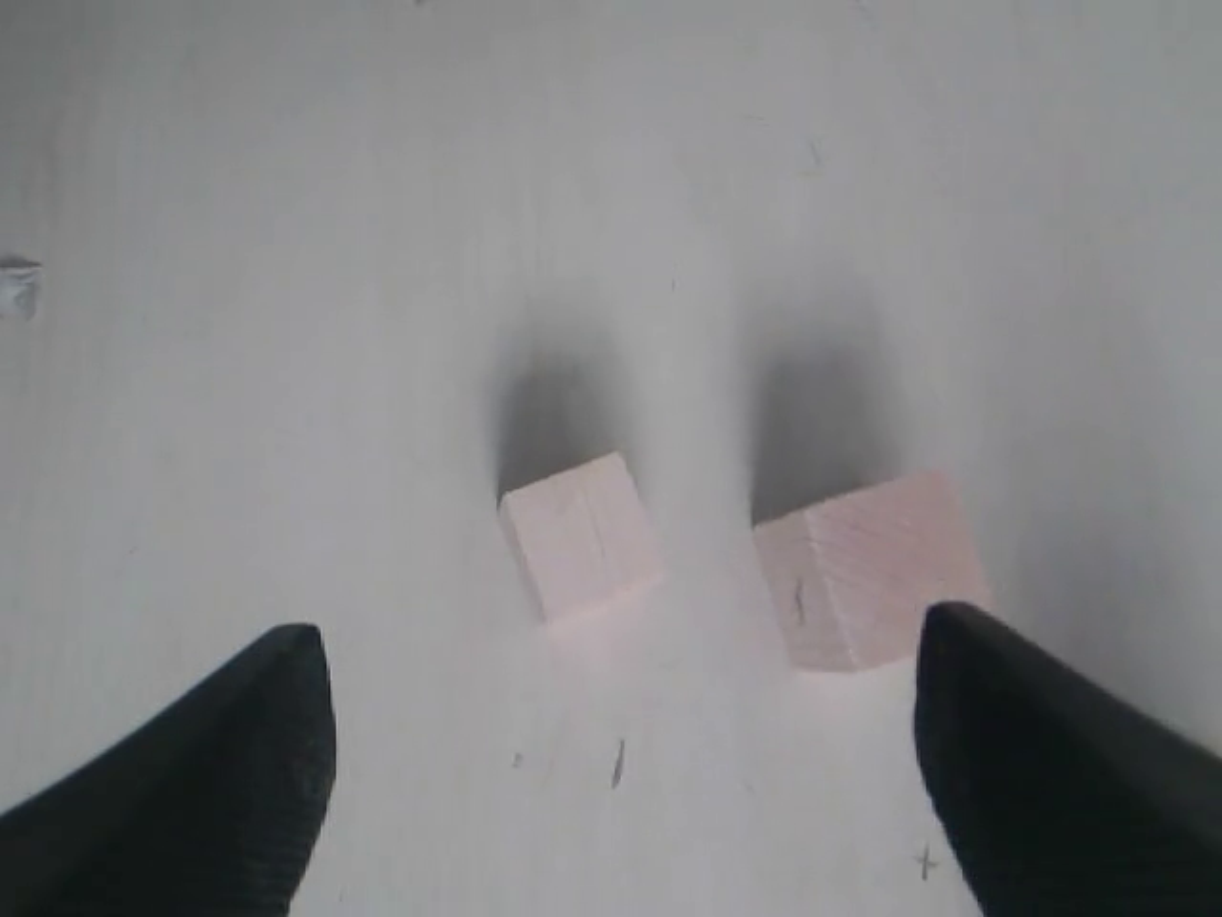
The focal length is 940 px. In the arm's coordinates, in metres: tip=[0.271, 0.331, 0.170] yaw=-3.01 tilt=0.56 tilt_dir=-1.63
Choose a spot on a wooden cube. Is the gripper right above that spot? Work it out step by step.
Wooden cube: at (860, 562)
Spot straight below the gripper: (530, 635)
Gap right in the picture ≈ 0.094 m
Gap up in the picture ≈ 0.023 m
Picture right, in the arm's axes = (cos(yaw), sin(yaw)) = (cos(-3.01), sin(-3.01)) = (-0.991, -0.131)
Picture up, in the arm's axes = (-sin(yaw), cos(yaw)) = (0.131, -0.991)
Move = gap right × picture right + gap up × picture up = 0.094 × (-0.991, -0.131) + 0.023 × (0.131, -0.991) = (-0.090, -0.035) m
New position = tip + move = (0.271, 0.331) + (-0.090, -0.035) = (0.181, 0.296) m
Distance to move = √((-0.090)² + (-0.035)²) = 0.097 m
Lined up (within 0.02 m)? 0.097 ≥ 0.02, so no
